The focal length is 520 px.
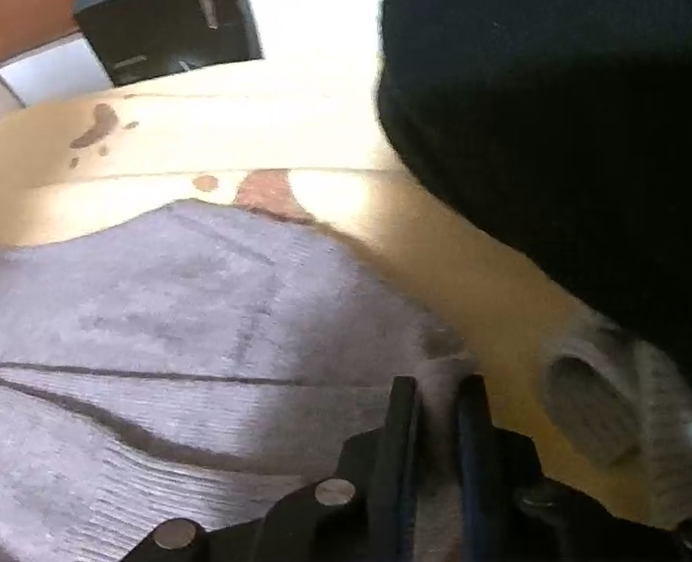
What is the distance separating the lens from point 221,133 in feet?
0.849

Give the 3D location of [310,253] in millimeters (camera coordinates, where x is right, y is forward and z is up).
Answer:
(-12, 174, 9)

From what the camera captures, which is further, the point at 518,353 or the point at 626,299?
the point at 518,353

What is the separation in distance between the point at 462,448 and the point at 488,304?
7.2 centimetres

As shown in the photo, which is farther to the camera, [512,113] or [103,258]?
[103,258]

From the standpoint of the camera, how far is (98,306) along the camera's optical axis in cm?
18.9

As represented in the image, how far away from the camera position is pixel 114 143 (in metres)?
0.290

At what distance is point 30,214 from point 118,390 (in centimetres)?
17.7

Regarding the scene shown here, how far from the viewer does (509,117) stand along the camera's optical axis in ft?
0.359

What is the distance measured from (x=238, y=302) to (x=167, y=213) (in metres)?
0.073

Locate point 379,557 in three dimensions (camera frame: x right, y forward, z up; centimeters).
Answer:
(0.3, 6.6, -3.9)

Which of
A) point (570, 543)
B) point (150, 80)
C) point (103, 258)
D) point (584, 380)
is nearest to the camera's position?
point (570, 543)

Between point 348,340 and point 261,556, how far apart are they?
0.088 meters

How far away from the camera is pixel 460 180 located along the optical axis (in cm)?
13.8

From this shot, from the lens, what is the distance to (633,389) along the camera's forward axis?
0.106 m

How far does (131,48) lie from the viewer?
30.8 cm

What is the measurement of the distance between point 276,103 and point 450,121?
0.160 metres

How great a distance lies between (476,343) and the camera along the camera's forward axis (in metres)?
0.148

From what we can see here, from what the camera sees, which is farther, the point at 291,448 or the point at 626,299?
the point at 291,448

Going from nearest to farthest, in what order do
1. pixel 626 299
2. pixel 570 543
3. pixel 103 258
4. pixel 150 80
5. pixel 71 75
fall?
pixel 570 543 < pixel 626 299 < pixel 103 258 < pixel 150 80 < pixel 71 75

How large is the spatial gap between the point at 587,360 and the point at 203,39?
0.293 m

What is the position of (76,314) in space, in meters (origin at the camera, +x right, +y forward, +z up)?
(-0.110, 0.191, -0.014)

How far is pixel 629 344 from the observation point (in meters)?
0.110
